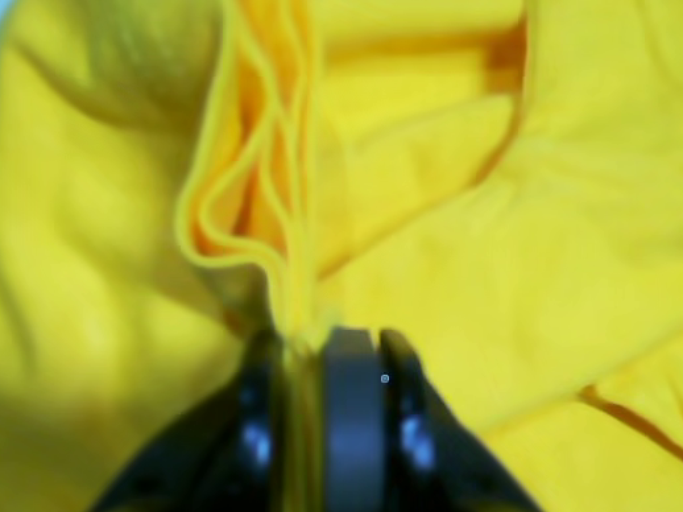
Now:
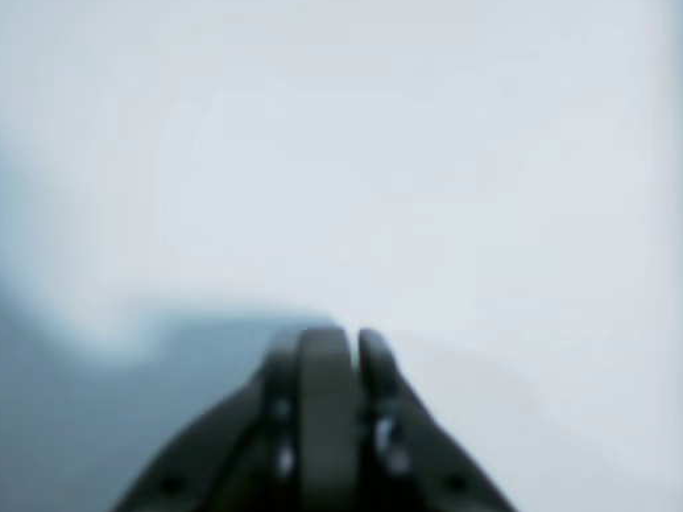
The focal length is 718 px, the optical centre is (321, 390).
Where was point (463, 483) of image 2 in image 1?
on the gripper
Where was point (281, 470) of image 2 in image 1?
on the gripper
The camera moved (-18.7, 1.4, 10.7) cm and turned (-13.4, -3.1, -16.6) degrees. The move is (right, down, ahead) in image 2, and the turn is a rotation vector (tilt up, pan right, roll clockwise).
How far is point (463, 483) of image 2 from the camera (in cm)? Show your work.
In image 1: it moves with the camera, so can't triangulate
Depth ≈ 8.5 cm
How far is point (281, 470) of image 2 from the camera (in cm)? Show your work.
In image 1: it moves with the camera, so can't triangulate
Depth ≈ 9.3 cm
